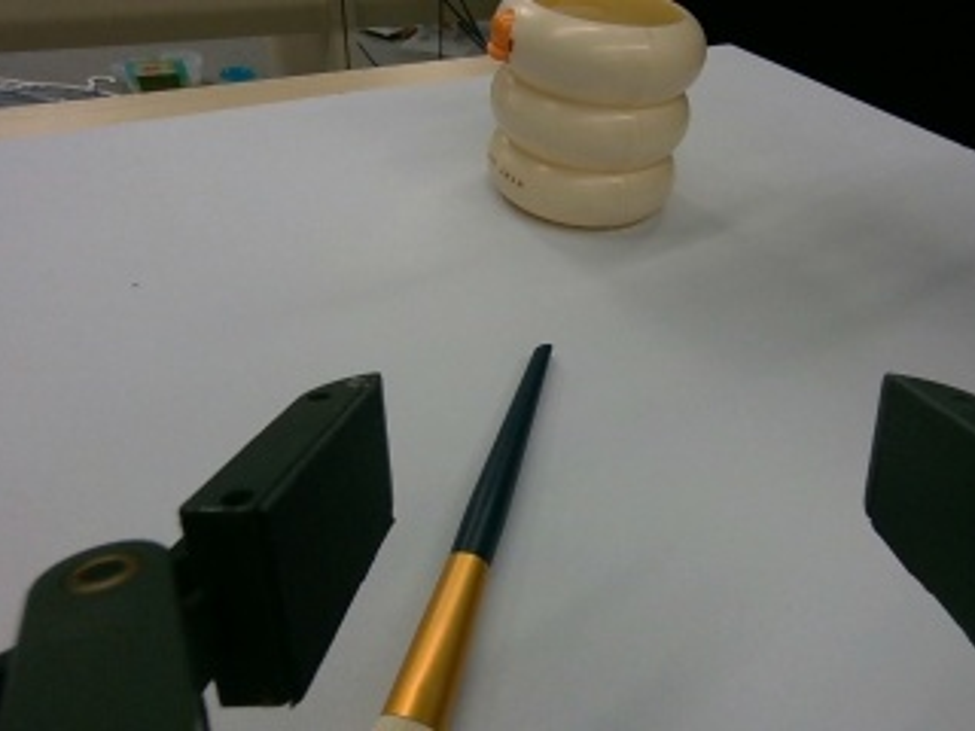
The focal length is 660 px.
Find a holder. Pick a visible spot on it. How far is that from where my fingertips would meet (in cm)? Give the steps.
Where the fingertips would meet: at (632, 409), depth ≈ 11.4 cm
Holder: at (586, 117), depth ≈ 30.7 cm
Ahead = object depth − fingertip depth = 30.7 − 11.4 = 19.3 cm
Right of the fingertips ≈ -0.5 cm
Down from the fingertips ≈ -12.3 cm
Total distance = √(ahead² + right² + down²) = √(19.3² + (-0.5)² + (-12.3)²) = 22.9 cm
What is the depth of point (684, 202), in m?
0.390
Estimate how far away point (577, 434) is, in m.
0.245
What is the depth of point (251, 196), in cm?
32.9
